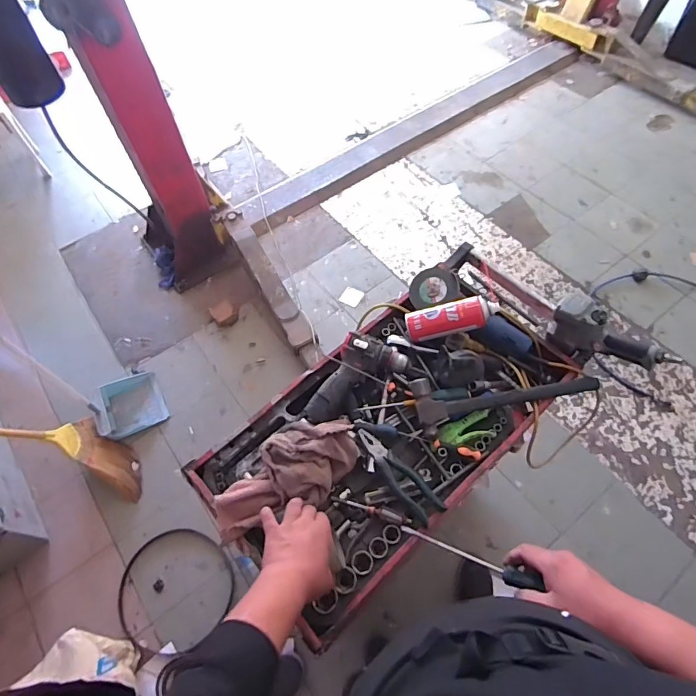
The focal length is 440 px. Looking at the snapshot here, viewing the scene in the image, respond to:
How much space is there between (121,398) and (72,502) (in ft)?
1.319

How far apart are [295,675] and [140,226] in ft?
6.792

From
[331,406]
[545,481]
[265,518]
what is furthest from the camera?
[545,481]

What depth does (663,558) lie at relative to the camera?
1428 mm

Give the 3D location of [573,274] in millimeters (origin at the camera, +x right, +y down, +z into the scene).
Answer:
(1062, -346, 2064)

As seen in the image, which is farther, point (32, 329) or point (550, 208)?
point (550, 208)

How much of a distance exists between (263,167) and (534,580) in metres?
2.410

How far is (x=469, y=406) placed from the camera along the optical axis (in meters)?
0.826

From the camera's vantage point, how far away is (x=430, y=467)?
85.9cm

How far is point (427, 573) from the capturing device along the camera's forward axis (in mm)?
1401

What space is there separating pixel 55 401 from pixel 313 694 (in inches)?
54.63

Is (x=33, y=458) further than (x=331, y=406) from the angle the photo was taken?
Yes

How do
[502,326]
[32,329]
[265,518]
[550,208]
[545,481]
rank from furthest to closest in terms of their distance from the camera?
[550,208] → [32,329] → [545,481] → [502,326] → [265,518]

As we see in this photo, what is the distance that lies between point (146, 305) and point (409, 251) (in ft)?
4.139

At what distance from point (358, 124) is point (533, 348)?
208.4 centimetres

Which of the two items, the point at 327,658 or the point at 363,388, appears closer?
the point at 363,388

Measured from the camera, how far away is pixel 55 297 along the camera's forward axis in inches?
80.43

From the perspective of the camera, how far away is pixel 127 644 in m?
1.301

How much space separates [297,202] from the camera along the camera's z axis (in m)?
2.275

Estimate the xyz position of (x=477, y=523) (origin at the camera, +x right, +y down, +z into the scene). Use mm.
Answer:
(433, 591, 1473)

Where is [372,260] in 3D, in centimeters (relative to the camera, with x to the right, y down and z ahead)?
(11.5, -41.3, 206.5)

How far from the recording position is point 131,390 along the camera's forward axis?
174.4cm

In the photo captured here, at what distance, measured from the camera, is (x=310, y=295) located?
77.11 inches
